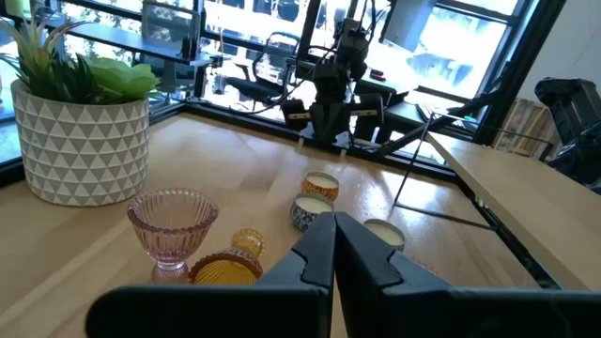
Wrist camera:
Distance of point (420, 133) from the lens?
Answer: Its depth is about 28.0 in.
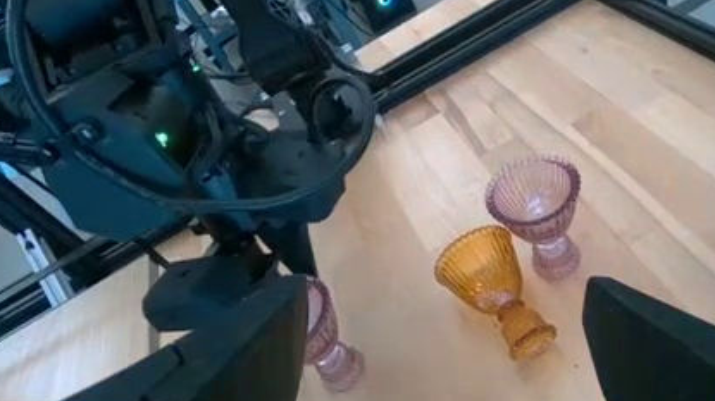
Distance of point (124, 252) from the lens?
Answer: Its depth is about 29.0 in.
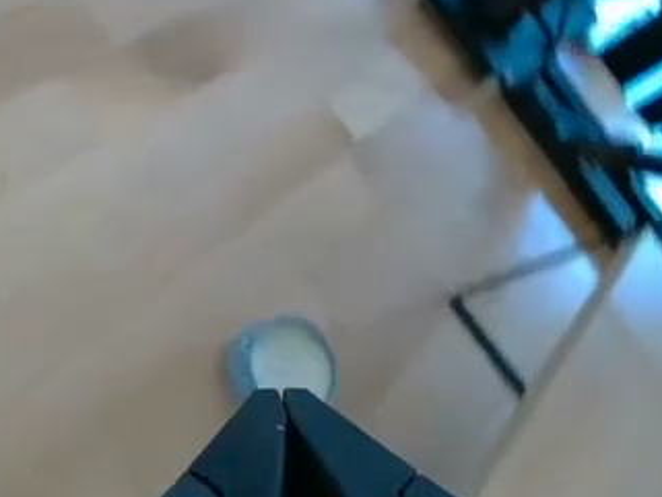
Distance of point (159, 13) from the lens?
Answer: Its depth is about 17.6 in.
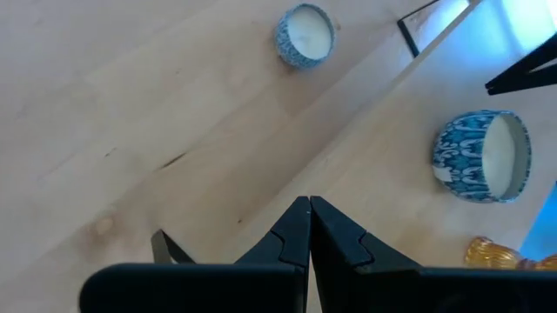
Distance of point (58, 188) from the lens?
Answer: Its depth is about 8.8 in.
